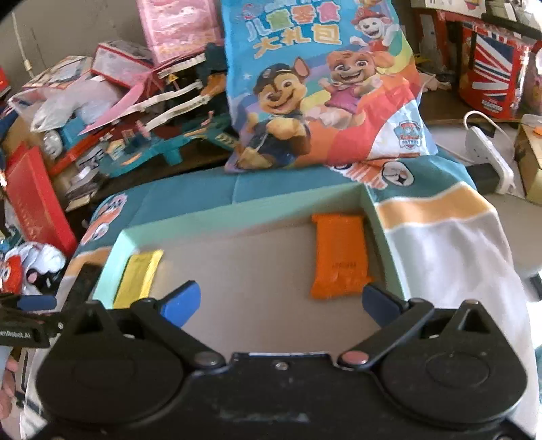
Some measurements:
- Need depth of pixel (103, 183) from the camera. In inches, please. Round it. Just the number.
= 25
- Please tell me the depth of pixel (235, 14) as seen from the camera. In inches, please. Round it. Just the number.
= 17
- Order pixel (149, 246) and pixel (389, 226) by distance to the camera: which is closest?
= pixel (389, 226)
